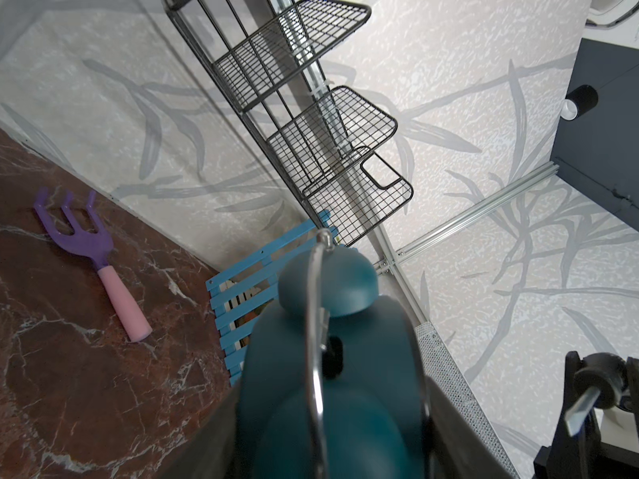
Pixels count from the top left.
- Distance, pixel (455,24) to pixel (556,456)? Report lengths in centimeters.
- About 58.4 cm
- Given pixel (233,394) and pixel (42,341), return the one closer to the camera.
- Pixel (233,394)
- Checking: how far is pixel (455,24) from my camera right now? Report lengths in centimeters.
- About 46.5 cm
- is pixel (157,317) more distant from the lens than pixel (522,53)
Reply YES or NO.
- NO
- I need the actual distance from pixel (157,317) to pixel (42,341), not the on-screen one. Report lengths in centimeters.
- About 14.5 cm
